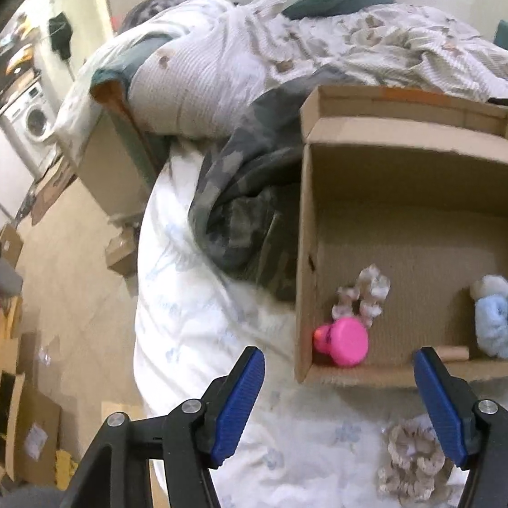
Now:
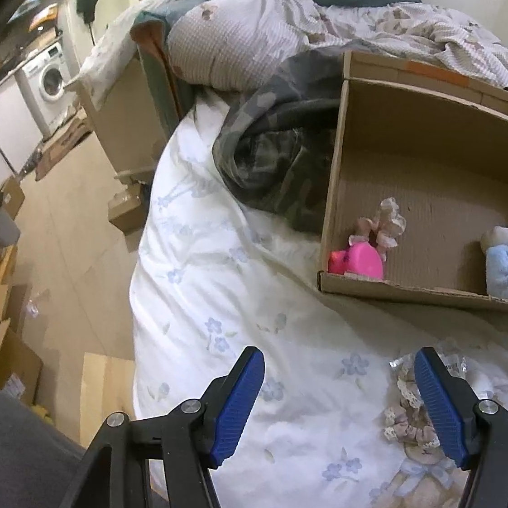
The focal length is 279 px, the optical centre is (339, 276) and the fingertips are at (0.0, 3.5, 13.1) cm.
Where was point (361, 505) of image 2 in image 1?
out of view
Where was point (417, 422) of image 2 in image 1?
[408, 477]
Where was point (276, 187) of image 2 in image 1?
[255, 258]
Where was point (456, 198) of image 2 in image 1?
[442, 244]
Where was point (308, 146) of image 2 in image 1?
[282, 210]
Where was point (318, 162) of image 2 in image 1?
[293, 228]
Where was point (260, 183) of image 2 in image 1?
[237, 259]
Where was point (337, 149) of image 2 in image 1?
[302, 229]
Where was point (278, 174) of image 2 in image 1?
[255, 246]
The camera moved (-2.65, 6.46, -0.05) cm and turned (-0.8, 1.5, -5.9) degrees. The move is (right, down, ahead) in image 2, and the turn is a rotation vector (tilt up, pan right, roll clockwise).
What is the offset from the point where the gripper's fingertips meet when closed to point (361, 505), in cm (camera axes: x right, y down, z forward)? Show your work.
Same point in image 1: out of view, so can't triangulate
Depth by eye ≈ 17.1 cm
Right of the camera ≈ 1.8 cm
Down from the camera ≈ 18.7 cm
From the fingertips = (right, down, depth) − fingertips = (1.8, 18.7, 17.1) − (0.0, 3.5, 13.1) = (1.8, 15.2, 4.0) cm
Between the fingers? no
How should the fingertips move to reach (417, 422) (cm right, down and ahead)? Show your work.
Same point in image 1: (408, 477)
Lens distortion: too large to triangulate
Depth by eye ≈ 20.1 cm
Right of the camera ≈ 6.4 cm
Down from the camera ≈ 12.0 cm
From the fingertips = (right, down, depth) − fingertips = (6.4, 12.0, 20.1) − (0.0, 3.5, 13.1) = (6.4, 8.5, 7.0) cm
Between the fingers? no
